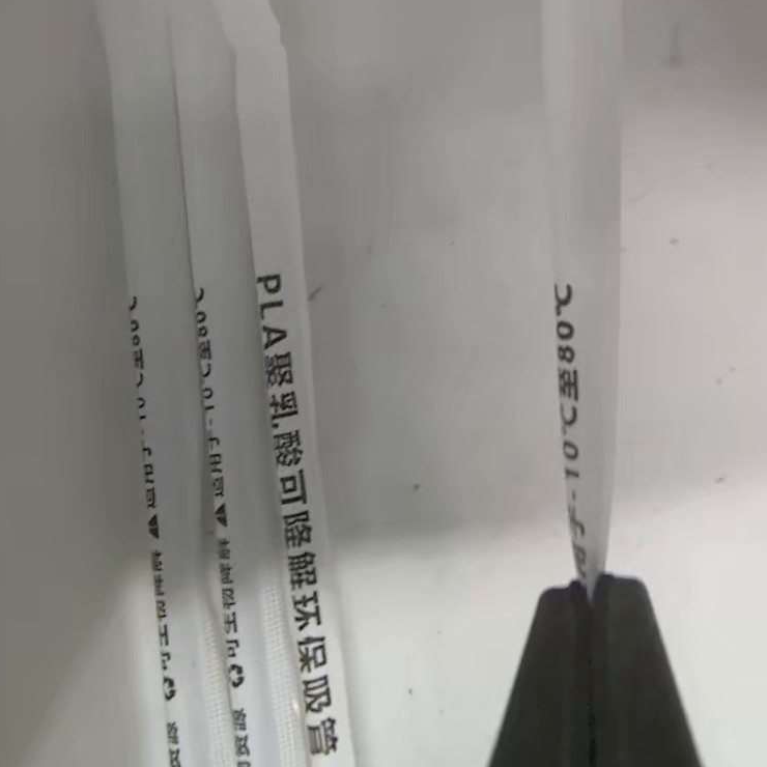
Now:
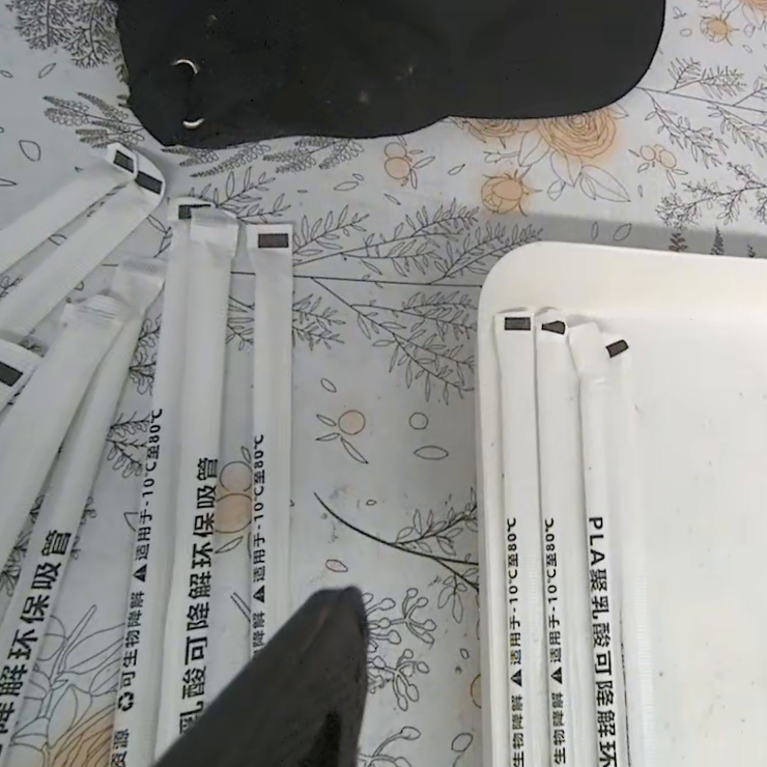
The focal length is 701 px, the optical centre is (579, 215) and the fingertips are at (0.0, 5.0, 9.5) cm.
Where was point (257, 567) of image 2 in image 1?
out of view
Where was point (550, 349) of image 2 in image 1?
[190, 12]
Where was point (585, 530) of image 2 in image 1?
[253, 297]
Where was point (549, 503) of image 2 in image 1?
[200, 263]
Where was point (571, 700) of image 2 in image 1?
[245, 545]
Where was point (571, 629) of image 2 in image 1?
[238, 448]
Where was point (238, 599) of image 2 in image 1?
out of view
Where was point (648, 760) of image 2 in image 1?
[380, 610]
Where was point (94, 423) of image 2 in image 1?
out of view
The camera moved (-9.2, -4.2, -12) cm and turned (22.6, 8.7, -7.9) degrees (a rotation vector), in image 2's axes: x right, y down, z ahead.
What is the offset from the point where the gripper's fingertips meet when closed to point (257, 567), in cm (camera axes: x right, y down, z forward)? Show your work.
Same point in image 1: out of view, so can't triangulate
Estimated depth ~ 20.5 cm
Right of the camera ~ -9.4 cm
Down from the camera ~ 9.6 cm
From the fingertips = (right, down, depth) - fingertips = (-9.4, 9.6, 20.5) - (0.0, 5.0, 9.5) = (-9.4, 4.6, 11.0) cm
Between the fingers? no
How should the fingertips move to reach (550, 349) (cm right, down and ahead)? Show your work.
Same point in image 1: (190, 12)
Lens distortion: small
With the camera's turn undone = (190, 12) rotated by (-22.6, -8.7, 7.9) degrees = (77, 227)
Shift in x = 77 - 550 = -473 px
Pixels from centre = 77 - 579 = -502 px
Depth = (focal length * move right - pixels from centre * move ahead) / shift = (701 * (-9.2) - (-502) * (-12)) / (-473) = (-6449.2 - 6024) / (-473) = -12473.2 / (-473) = 26.4 cm
Right of the camera ~ -1.1 cm
Down from the camera ~ 4.7 cm
From the fingertips = (right, down, depth) - fingertips = (-1.1, 4.7, 26.4) - (0.0, 5.0, 9.5) = (-1.1, -0.3, 16.9) cm
Between the fingers? no
